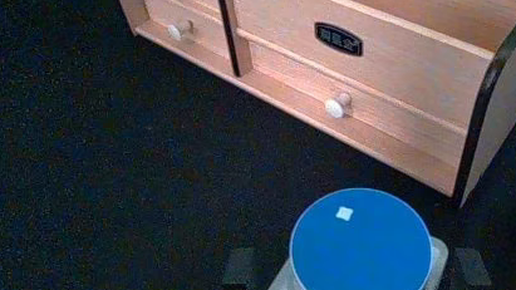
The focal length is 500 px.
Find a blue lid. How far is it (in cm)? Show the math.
Pixel: (360, 245)
Edge pixels: (290, 252), (431, 252)
Apparent size = 431 - 290 = 141 px
Real size ≈ 5.2 cm
Depth = focal length × real size / apparent size = 500 × 5.2 / 141 = 18.4 cm
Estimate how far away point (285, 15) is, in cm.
27.4
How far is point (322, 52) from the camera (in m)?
0.274
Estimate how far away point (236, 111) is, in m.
0.320
